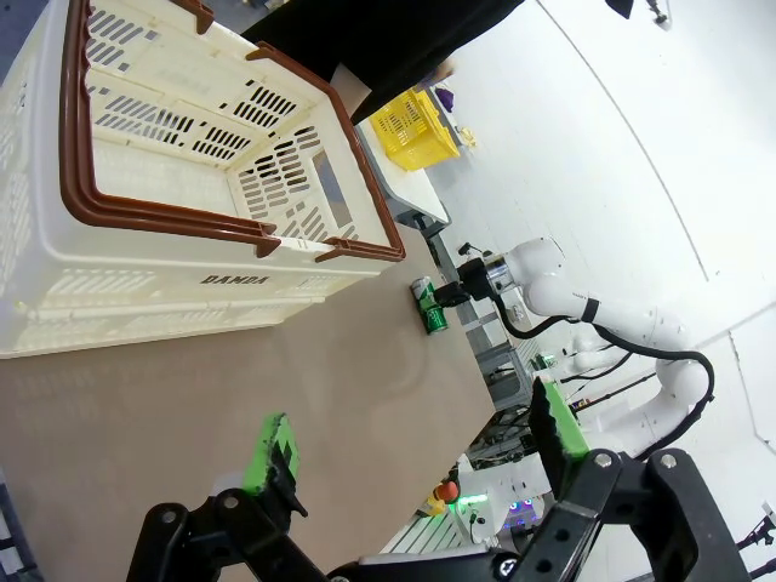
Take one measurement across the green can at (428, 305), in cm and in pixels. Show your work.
Physical size ≈ 13.8 cm
Endpoints: (418, 278), (438, 332)
Size in pixels = √((438 − 418)² + (332 − 278)²) = 58 px
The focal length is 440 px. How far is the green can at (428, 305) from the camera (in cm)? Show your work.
Distance from the camera = focal length × physical size ÷ size in pixels = 440 × 13.8 ÷ 58 = 104.7 cm
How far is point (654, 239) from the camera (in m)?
3.908
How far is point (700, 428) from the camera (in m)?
3.725
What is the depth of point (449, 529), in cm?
97.9
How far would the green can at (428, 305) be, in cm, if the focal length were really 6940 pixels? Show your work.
Distance from the camera = focal length × physical size ÷ size in pixels = 6940 × 13.8 ÷ 58 = 1651.2 cm
